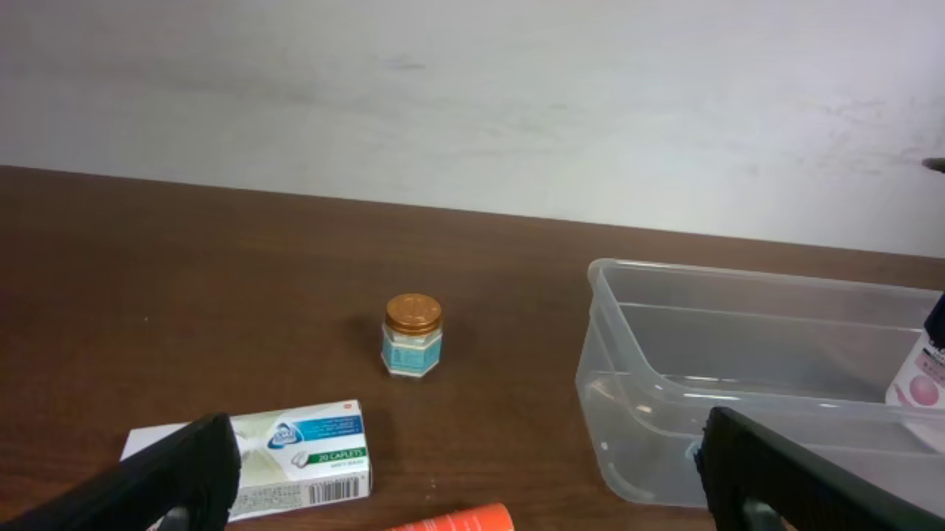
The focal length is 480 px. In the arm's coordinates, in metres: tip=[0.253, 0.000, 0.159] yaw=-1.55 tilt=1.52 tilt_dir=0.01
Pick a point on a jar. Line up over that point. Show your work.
Jar: pixel (415, 314)
Going straight down, the gripper lands: below the picture
Gap right in the picture: about -0.025 m
Gap up in the picture: about 0.210 m
Picture right, in the arm's axes = (cos(yaw), sin(yaw)) = (cos(-1.55), sin(-1.55)) = (0.021, -1.000)
Picture up, in the arm's axes = (-sin(yaw), cos(yaw)) = (1.000, 0.021)
Move = gap right * picture right + gap up * picture up = -0.025 * (0.021, -1.000) + 0.210 * (1.000, 0.021) = (0.209, 0.029) m
New position = tip + move = (0.253, 0.000) + (0.209, 0.029) = (0.462, 0.029) m
Distance to move = sqrt(0.209^2 + 0.029^2) = 0.211 m
Lined up before moving (within 0.02 m)? 0.211 >= 0.02, so no
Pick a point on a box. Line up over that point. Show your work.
Box: pixel (303, 443)
Going straight down, the gripper lands: below the picture
Gap right in the picture: about -0.074 m
Gap up in the picture: about 0.114 m
Picture right, in the arm's axes = (cos(yaw), sin(yaw)) = (cos(-1.55), sin(-1.55)) = (0.021, -1.000)
Picture up, in the arm's axes = (-sin(yaw), cos(yaw)) = (1.000, 0.021)
Move = gap right * picture right + gap up * picture up = -0.074 * (0.021, -1.000) + 0.114 * (1.000, 0.021) = (0.112, 0.076) m
New position = tip + move = (0.253, 0.000) + (0.112, 0.076) = (0.365, 0.076) m
Distance to move = sqrt(0.112^2 + 0.076^2) = 0.135 m
Lined up before moving (within 0.02 m)? 0.135 >= 0.02, so no
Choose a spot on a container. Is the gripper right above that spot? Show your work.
Container: pixel (783, 347)
Going straight down, the gripper lands: below the picture
Gap right in the picture: about 0.260 m
Gap up in the picture: about 0.226 m
Picture right, in the arm's axes = (cos(yaw), sin(yaw)) = (cos(-1.55), sin(-1.55)) = (0.021, -1.000)
Picture up, in the arm's axes = (-sin(yaw), cos(yaw)) = (1.000, 0.021)
Move = gap right * picture right + gap up * picture up = 0.260 * (0.021, -1.000) + 0.226 * (1.000, 0.021) = (0.231, -0.255) m
New position = tip + move = (0.253, 0.000) + (0.231, -0.255) = (0.484, -0.255) m
Distance to move = sqrt(0.231^2 + (-0.255)^2) = 0.344 m
Lined up (within 0.02 m)? 0.344 >= 0.02, so no
